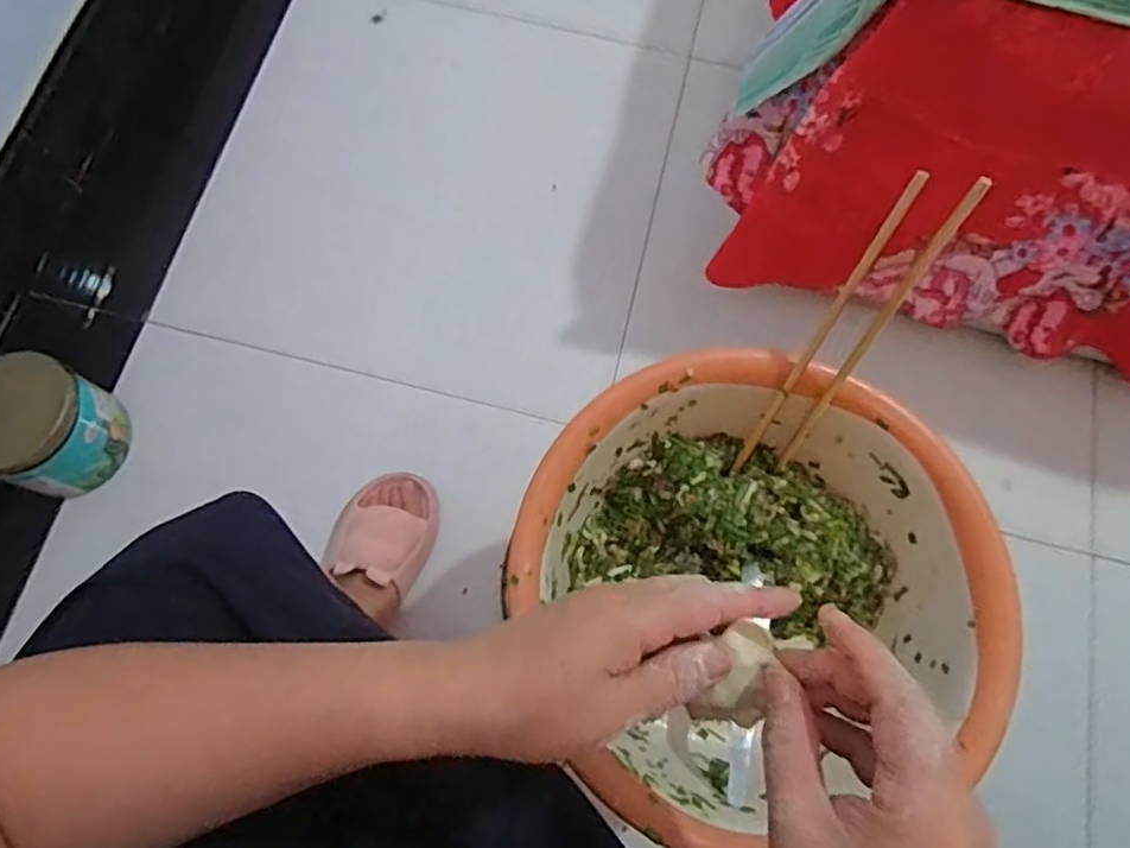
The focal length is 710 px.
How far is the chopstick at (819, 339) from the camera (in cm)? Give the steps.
Opposite edges: (924, 171), (731, 471)
Actual size: about 21.8 cm
Size in pixels = sqrt((924 - 731)^2 + (471 - 171)^2) = 357 px
Depth = focal length * actual size / size in pixels = 710 * 21.8 / 357 = 43.4 cm
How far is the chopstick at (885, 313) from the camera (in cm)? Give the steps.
Opposite edges: (987, 176), (781, 457)
Actual size: about 20.8 cm
Size in pixels = sqrt((987 - 781)^2 + (457 - 176)^2) = 348 px
Depth = focal length * actual size / size in pixels = 710 * 20.8 / 348 = 42.4 cm
